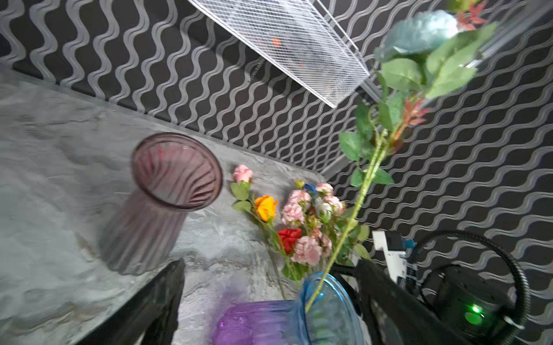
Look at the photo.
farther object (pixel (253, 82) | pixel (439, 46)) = pixel (253, 82)
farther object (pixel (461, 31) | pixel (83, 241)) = pixel (83, 241)
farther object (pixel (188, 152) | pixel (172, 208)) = pixel (188, 152)
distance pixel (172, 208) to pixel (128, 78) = 42 centimetres
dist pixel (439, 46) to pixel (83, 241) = 50 centimetres
